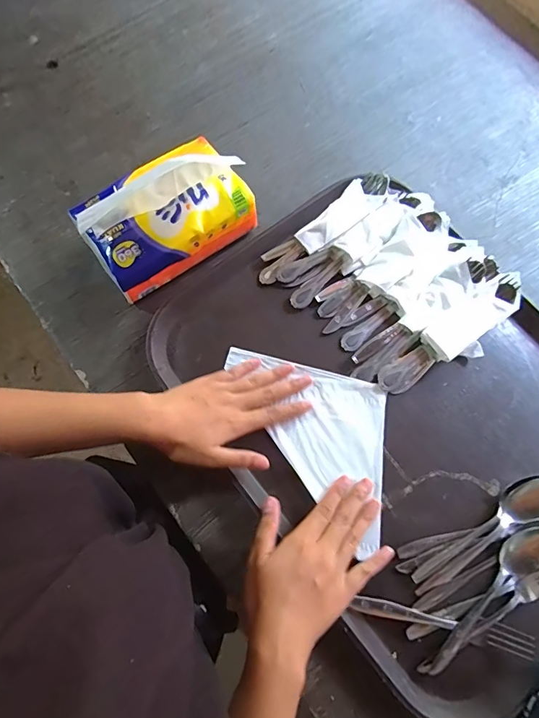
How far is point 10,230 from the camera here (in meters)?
0.497

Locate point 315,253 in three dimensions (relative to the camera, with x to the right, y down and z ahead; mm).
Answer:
(52, -121, 491)

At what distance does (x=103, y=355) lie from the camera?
46.2 cm

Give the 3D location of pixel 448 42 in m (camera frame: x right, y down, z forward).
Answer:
(0.246, -0.437, 0.609)

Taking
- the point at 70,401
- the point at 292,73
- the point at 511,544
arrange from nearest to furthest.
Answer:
1. the point at 70,401
2. the point at 511,544
3. the point at 292,73

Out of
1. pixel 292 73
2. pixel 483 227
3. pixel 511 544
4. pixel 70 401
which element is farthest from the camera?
pixel 292 73

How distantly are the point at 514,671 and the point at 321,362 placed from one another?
0.332 m

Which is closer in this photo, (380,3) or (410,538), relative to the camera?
(410,538)

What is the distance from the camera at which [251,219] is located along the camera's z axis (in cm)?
48.9

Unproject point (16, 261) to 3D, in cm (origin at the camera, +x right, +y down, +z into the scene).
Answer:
(-30.1, -11.5, 48.2)

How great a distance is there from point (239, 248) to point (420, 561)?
1.268 feet

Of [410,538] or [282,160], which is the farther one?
[282,160]

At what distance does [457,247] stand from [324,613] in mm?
397

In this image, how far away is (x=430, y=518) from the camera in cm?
41.8

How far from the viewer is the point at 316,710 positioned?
377 millimetres

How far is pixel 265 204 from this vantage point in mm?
523

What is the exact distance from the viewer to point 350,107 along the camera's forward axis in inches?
22.81

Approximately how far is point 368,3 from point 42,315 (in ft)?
2.075

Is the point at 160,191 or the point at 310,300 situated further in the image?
the point at 310,300

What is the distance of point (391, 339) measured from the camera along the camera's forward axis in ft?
1.507

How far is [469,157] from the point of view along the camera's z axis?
56.1 centimetres

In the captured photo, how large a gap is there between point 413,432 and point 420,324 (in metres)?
0.114

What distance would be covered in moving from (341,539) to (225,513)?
0.384 feet
